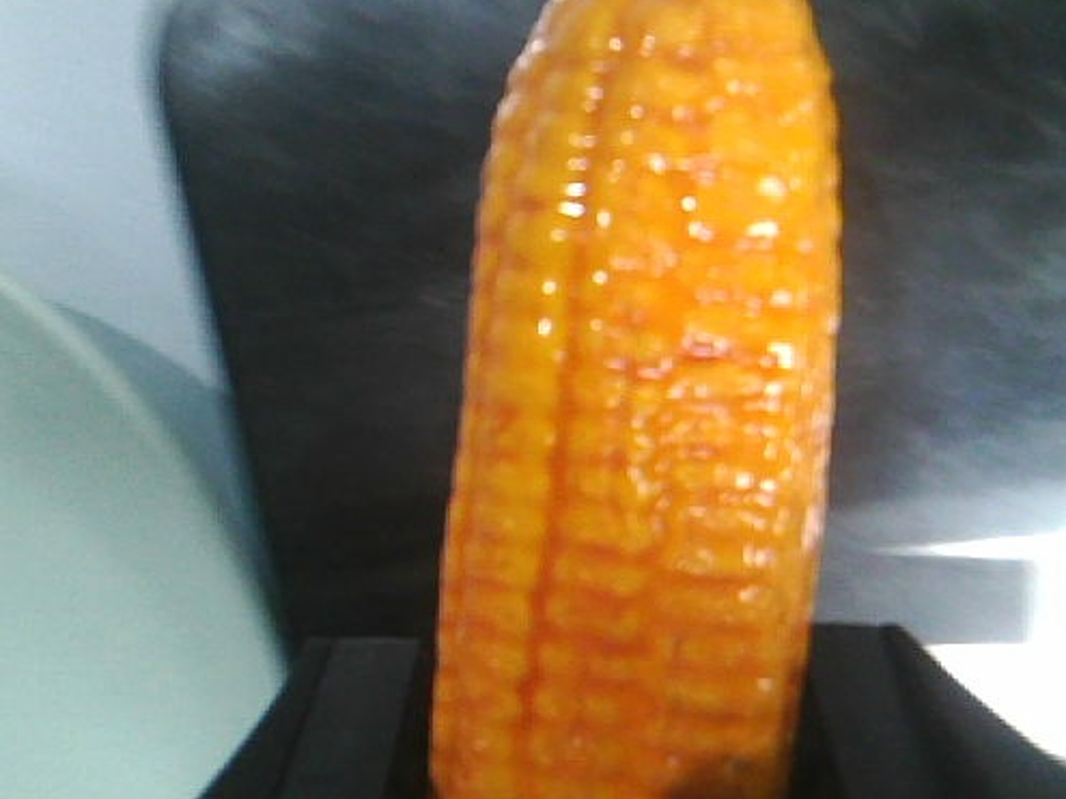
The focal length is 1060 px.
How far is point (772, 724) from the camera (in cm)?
9.5
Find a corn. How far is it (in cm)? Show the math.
Pixel: (644, 442)
Edges: (460, 441), (824, 478)
Span in pixels = sqrt((824 - 460)^2 + (478 - 441)^2) = 366 px
Real span: about 3.4 cm
Distance from the camera = focal length * real span / span in pixels = 1060 * 3.4 / 366 = 9.8 cm
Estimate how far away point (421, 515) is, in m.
0.153
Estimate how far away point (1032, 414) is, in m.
0.140
